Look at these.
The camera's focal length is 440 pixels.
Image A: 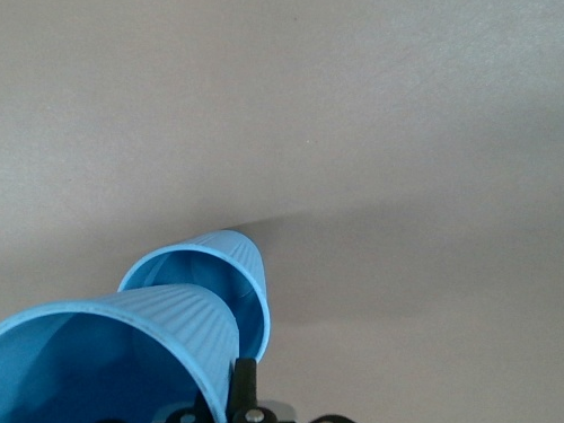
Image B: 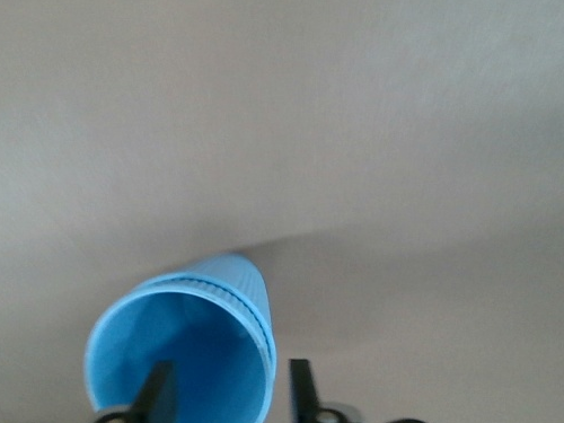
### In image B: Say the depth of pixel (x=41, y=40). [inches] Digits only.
11.2

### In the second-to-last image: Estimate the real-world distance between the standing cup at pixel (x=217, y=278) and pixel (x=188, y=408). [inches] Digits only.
8.0

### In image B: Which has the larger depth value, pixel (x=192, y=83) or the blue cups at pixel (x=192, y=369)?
pixel (x=192, y=83)

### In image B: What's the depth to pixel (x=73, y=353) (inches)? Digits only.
12.7

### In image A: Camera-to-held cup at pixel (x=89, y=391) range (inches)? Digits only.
6.8

